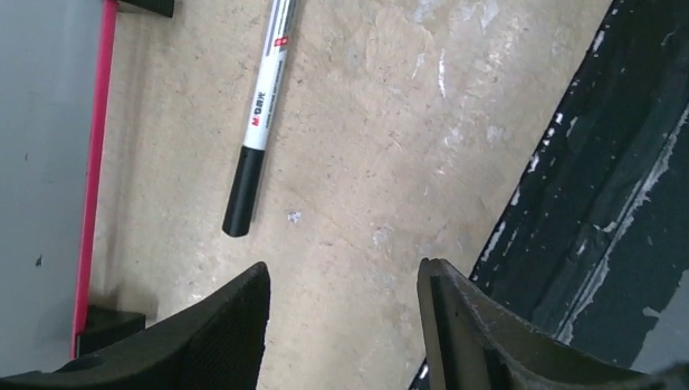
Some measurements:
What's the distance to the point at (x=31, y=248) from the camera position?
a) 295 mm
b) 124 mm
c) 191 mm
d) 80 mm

c) 191 mm

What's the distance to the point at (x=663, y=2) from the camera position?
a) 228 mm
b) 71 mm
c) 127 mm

a) 228 mm

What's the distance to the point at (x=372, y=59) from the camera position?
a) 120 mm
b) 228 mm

b) 228 mm

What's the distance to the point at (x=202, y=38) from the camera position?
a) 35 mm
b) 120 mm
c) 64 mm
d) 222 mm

d) 222 mm

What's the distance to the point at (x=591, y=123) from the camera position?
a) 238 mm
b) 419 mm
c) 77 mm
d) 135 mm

a) 238 mm

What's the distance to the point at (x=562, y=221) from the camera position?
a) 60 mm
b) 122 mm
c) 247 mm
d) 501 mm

c) 247 mm

